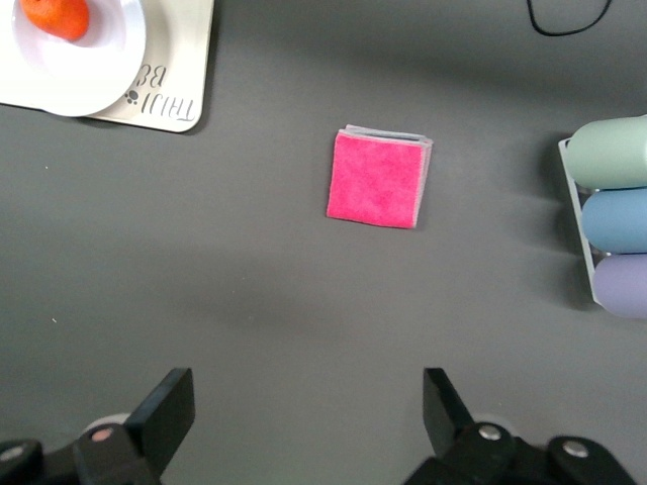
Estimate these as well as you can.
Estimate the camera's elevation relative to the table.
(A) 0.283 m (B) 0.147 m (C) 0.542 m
C
